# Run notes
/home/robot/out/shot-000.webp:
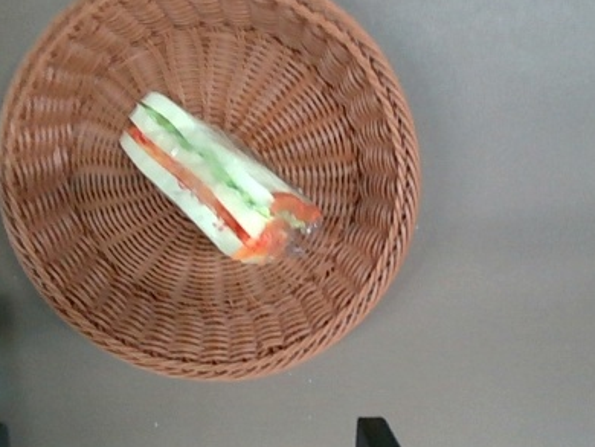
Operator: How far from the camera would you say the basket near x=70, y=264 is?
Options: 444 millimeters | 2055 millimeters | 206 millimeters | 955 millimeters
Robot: 444 millimeters
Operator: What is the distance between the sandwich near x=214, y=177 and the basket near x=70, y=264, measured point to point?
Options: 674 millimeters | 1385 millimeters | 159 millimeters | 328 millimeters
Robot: 159 millimeters
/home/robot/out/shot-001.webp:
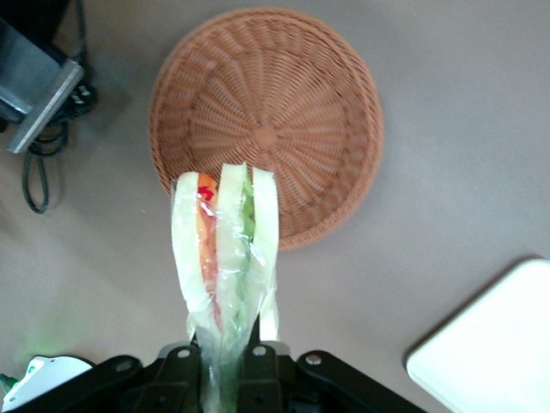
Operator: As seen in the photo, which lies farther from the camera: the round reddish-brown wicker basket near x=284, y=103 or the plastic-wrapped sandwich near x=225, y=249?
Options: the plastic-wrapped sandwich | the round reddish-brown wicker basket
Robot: the round reddish-brown wicker basket
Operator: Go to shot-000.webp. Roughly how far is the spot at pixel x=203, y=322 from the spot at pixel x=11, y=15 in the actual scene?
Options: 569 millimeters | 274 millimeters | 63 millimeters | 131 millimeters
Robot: 274 millimeters
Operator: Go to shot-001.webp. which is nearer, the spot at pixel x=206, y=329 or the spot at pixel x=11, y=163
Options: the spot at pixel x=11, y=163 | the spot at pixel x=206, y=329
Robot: the spot at pixel x=206, y=329
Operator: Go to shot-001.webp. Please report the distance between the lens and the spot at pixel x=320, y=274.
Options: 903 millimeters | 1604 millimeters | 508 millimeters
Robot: 508 millimeters
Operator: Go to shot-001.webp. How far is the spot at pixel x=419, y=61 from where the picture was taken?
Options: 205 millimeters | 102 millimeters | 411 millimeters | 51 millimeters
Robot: 411 millimeters
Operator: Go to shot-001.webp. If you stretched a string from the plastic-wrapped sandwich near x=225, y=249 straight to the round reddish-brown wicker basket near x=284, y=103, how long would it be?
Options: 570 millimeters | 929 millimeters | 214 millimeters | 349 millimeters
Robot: 349 millimeters
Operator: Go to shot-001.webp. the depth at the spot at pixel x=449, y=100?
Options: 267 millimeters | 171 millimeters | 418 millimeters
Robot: 418 millimeters
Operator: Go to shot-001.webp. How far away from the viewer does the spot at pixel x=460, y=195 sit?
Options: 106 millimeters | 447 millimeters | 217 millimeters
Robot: 447 millimeters
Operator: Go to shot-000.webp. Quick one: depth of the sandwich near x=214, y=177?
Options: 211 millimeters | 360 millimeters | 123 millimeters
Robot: 360 millimeters
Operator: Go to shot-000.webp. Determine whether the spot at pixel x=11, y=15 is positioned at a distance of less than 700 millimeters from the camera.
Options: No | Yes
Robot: Yes
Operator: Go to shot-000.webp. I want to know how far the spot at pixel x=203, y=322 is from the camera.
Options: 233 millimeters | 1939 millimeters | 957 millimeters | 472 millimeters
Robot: 472 millimeters
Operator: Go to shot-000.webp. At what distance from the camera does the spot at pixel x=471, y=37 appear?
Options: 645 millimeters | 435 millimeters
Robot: 435 millimeters
